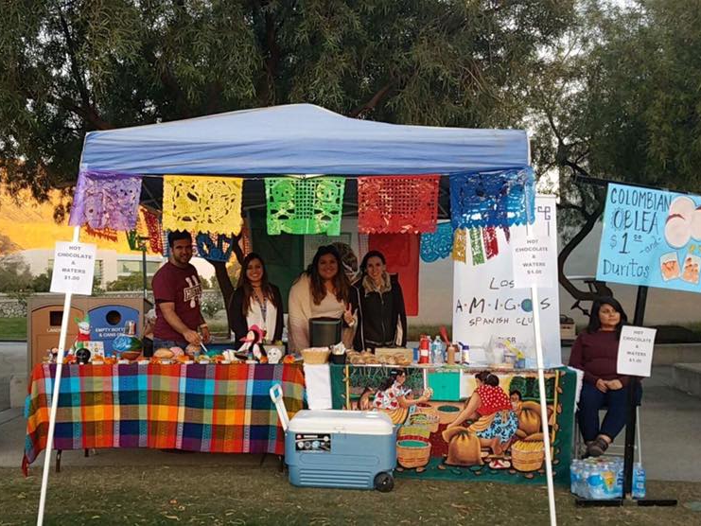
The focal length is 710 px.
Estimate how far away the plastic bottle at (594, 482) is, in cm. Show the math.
Edges: (595, 473), (598, 496)
Actual size ≈ 15.1 cm
Size in pixels = √((598 − 595)² + (496 − 473)²) = 23 px
Distance from the camera = focal length × actual size ÷ size in pixels = 710 × 15.1 ÷ 23 = 466.1 cm
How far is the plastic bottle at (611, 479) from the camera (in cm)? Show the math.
Edges: (610, 463), (613, 498)
Actual size ≈ 23.1 cm
Size in pixels = √((613 − 610)² + (498 − 463)²) = 35 px
Distance from the camera = focal length × actual size ÷ size in pixels = 710 × 23.1 ÷ 35 = 468.6 cm
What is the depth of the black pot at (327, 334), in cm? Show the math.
Edges: (308, 332), (342, 332)
Actual size ≈ 25.0 cm
Size in pixels = 342 − 308 = 34 px
Distance from the camera = focal length × actual size ÷ size in pixels = 710 × 25.0 ÷ 34 = 522.1 cm
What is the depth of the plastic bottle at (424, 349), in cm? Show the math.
Edges: (424, 334), (424, 364)
Actual size ≈ 22.3 cm
Size in pixels = 364 − 334 = 30 px
Distance from the camera = focal length × actual size ÷ size in pixels = 710 × 22.3 ÷ 30 = 527.8 cm
